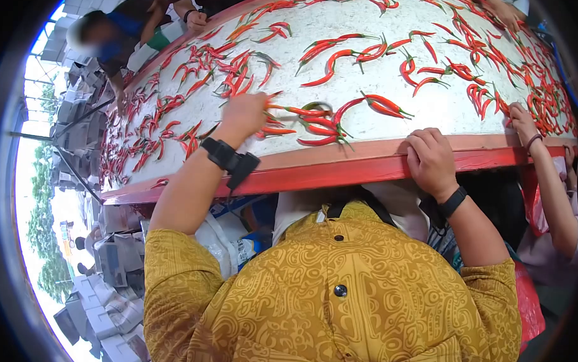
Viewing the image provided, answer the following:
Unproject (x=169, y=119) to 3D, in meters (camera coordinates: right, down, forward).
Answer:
(-0.403, -0.207, 0.537)

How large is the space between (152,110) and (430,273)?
2.900ft

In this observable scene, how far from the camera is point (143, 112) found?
2.011 ft

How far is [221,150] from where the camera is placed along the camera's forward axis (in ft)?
0.94

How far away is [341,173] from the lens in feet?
1.12

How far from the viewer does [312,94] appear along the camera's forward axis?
0.38 m

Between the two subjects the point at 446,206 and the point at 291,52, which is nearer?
the point at 446,206

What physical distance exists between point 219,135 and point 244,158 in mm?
61

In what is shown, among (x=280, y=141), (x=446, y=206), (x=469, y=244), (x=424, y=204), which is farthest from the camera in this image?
(x=280, y=141)

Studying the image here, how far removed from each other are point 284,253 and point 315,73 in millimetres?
368

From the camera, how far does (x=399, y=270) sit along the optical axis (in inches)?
6.19

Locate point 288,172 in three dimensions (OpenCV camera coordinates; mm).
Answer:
(0, -16, 376)

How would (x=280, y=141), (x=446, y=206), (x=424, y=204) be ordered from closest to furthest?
(x=446, y=206) → (x=424, y=204) → (x=280, y=141)

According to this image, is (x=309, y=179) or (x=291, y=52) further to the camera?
(x=291, y=52)

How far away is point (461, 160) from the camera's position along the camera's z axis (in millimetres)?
270

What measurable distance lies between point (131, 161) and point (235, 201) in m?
0.49

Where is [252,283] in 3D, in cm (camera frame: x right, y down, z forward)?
(-4.1, 11.1, 18.7)

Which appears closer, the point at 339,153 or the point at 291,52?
the point at 339,153

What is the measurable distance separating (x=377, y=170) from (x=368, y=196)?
13.3cm

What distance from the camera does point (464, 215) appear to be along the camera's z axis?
0.21 metres

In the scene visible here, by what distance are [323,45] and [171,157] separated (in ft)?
1.69

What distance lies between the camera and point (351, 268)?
0.18m

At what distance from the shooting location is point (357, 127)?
352mm
